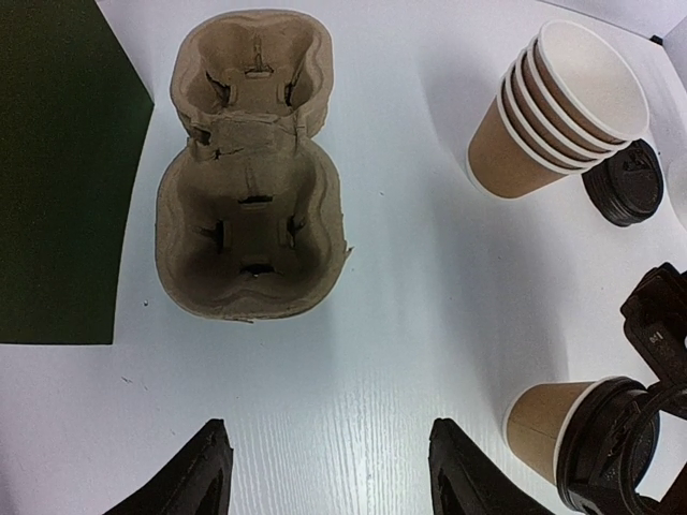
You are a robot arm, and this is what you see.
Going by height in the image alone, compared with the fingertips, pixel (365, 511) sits lower.
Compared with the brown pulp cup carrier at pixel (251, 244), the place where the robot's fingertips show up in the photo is lower.
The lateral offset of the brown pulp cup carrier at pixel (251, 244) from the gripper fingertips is 0.053 m left.
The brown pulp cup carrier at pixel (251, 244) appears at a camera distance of 0.231 m.
